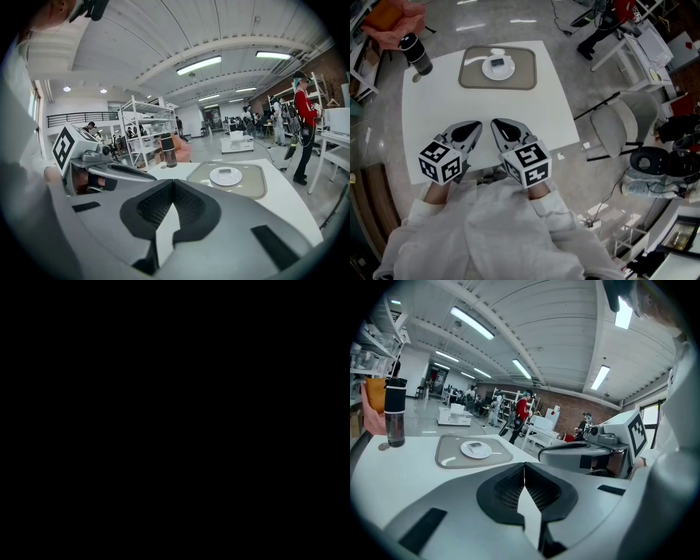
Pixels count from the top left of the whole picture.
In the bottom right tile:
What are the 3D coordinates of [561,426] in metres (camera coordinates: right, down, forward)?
(1.821, 0.261, 3.814)

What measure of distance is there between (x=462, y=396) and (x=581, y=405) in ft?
23.532

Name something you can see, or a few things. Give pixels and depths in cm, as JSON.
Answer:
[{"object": "plate", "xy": [476, 450], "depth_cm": 35.9}]

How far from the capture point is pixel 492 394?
16.705 ft

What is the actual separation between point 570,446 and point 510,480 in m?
0.133

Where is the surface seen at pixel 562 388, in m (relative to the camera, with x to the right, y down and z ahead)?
(2.043, -1.773, 4.050)

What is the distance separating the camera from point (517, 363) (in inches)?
107.10

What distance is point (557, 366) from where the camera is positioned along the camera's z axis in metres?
2.736

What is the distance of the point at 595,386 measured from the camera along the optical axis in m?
2.344

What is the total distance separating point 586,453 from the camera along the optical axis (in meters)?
0.094

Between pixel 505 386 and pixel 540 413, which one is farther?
pixel 505 386

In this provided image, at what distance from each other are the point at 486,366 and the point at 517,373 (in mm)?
1968

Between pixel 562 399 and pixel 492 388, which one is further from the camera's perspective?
pixel 492 388

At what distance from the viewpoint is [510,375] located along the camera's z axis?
14.775 feet

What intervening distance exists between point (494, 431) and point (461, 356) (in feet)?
15.398

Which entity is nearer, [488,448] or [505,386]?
[488,448]

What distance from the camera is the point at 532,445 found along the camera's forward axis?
2949 mm

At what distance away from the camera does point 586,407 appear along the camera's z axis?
3.489 meters
